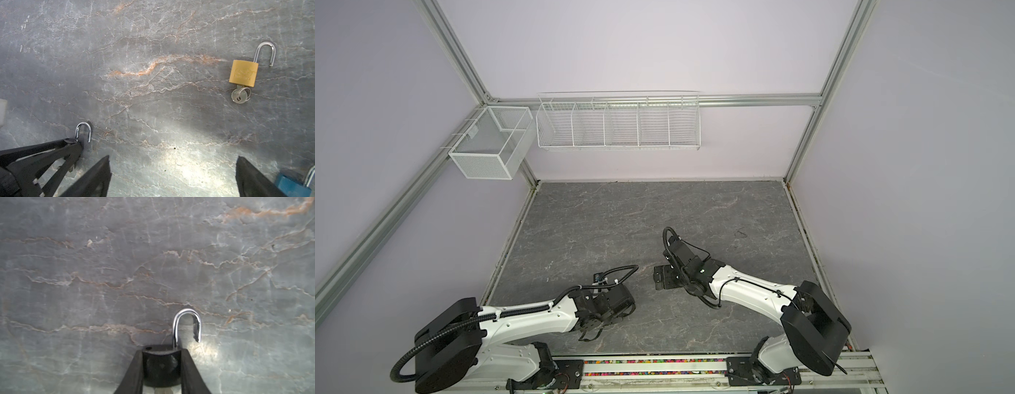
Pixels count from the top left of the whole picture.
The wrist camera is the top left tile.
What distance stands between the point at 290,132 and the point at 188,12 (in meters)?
0.173

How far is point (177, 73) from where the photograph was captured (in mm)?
177

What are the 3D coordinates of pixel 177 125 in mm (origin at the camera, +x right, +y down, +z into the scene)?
(27, 32, 177)

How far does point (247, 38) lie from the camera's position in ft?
0.463

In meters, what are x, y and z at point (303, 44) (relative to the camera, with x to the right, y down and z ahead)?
(0.148, -0.050, 0.119)

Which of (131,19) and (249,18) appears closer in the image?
(249,18)

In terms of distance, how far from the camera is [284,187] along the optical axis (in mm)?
123

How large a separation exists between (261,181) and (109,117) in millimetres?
201

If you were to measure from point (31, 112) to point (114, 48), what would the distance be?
230 mm

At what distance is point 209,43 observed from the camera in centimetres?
15.9

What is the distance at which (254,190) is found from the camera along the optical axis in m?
0.069

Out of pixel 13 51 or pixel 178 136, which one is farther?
pixel 13 51

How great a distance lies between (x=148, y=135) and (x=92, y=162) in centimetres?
10.9

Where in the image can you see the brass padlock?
(243, 72)

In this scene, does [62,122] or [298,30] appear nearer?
[298,30]

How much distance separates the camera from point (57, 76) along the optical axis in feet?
0.926

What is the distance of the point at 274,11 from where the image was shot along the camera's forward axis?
12.9 centimetres

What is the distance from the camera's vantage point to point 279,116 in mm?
130
